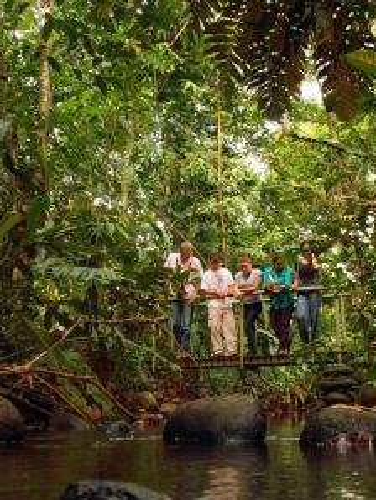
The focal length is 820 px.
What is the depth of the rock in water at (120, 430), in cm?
729.3
